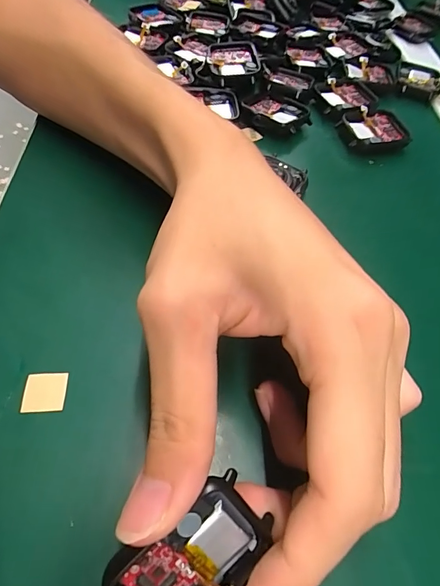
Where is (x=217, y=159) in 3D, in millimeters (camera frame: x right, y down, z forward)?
(-1, -50, 142)

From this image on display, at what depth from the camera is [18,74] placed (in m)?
0.221

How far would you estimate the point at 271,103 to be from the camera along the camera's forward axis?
27.3cm

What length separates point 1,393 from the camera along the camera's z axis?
14.7cm

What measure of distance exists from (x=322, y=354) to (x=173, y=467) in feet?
0.166

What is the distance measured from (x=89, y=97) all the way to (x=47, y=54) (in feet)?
0.126

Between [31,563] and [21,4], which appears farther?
[21,4]

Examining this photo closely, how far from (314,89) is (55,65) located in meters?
0.184

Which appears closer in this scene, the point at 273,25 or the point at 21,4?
the point at 21,4

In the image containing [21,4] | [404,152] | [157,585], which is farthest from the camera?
[404,152]

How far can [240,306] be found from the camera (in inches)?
4.63

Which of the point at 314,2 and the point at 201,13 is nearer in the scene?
the point at 201,13

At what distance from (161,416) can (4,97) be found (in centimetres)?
170.6

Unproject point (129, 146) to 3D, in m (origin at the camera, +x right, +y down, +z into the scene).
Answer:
(-0.045, -0.072, 0.186)

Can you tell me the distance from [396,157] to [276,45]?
144mm

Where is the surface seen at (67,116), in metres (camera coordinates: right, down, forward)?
(-0.087, -0.101, 0.216)

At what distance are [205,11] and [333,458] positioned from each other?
15.26 inches

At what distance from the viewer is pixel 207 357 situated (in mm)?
113

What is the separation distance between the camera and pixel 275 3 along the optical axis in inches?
13.51

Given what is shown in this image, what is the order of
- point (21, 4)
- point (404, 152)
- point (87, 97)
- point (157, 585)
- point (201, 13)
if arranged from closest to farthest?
point (157, 585), point (87, 97), point (21, 4), point (404, 152), point (201, 13)

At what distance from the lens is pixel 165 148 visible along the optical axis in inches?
6.19

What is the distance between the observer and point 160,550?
10.6 cm

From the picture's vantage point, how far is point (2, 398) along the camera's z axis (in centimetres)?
14.6
